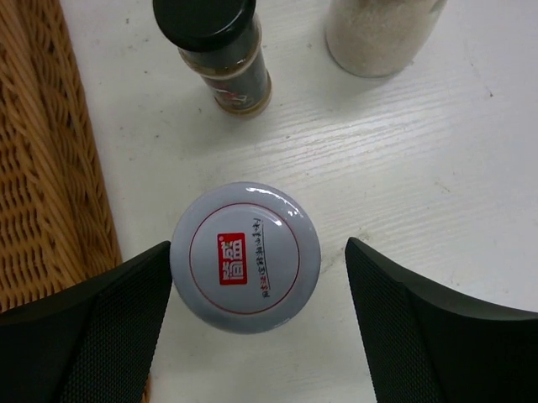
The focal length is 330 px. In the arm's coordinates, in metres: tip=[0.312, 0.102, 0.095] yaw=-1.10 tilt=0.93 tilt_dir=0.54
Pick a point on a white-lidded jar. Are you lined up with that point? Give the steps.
White-lidded jar: pixel (376, 37)
Going straight down, the gripper lands at: (259, 247)
Gap right in the picture ≈ 0.063 m
Gap up in the picture ≈ 0.114 m
Picture right, in the arm's axes = (cos(yaw), sin(yaw)) = (cos(-1.10), sin(-1.10)) = (0.454, -0.891)
Picture up, in the arm's axes = (-sin(yaw), cos(yaw)) = (0.891, 0.454)
Move = gap right * picture right + gap up * picture up = 0.063 * (0.454, -0.891) + 0.114 * (0.891, 0.454) = (0.130, -0.004) m
Goal = tip + move = (0.312, 0.102) + (0.130, -0.004) = (0.442, 0.098) m
Distance to move = sqrt(0.130^2 + (-0.004)^2) = 0.130 m
Lined up (within 0.02 m)? 0.130 >= 0.02, so no
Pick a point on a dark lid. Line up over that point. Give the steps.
Dark lid: pixel (198, 25)
Going straight down, the gripper lands at: (259, 247)
Gap right in the picture ≈ -0.018 m
Gap up in the picture ≈ 0.086 m
Picture right, in the arm's axes = (cos(yaw), sin(yaw)) = (cos(-1.10), sin(-1.10)) = (0.454, -0.891)
Picture up, in the arm's axes = (-sin(yaw), cos(yaw)) = (0.891, 0.454)
Move = gap right * picture right + gap up * picture up = -0.018 * (0.454, -0.891) + 0.086 * (0.891, 0.454) = (0.068, 0.055) m
Goal = tip + move = (0.312, 0.102) + (0.068, 0.055) = (0.380, 0.157) m
Distance to move = sqrt(0.068^2 + 0.055^2) = 0.087 m
Lined up to begin with (within 0.02 m)? 0.087 >= 0.02, so no
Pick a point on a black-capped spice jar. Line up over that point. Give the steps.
Black-capped spice jar: pixel (215, 34)
Going straight down, the gripper lands at: (259, 247)
Gap right in the picture ≈ -0.012 m
Gap up in the picture ≈ 0.082 m
Picture right, in the arm's axes = (cos(yaw), sin(yaw)) = (cos(-1.10), sin(-1.10)) = (0.454, -0.891)
Picture up, in the arm's axes = (-sin(yaw), cos(yaw)) = (0.891, 0.454)
Move = gap right * picture right + gap up * picture up = -0.012 * (0.454, -0.891) + 0.082 * (0.891, 0.454) = (0.068, 0.048) m
Goal = tip + move = (0.312, 0.102) + (0.068, 0.048) = (0.380, 0.150) m
Distance to move = sqrt(0.068^2 + 0.048^2) = 0.083 m
Lined up to begin with (within 0.02 m)? 0.083 >= 0.02, so no
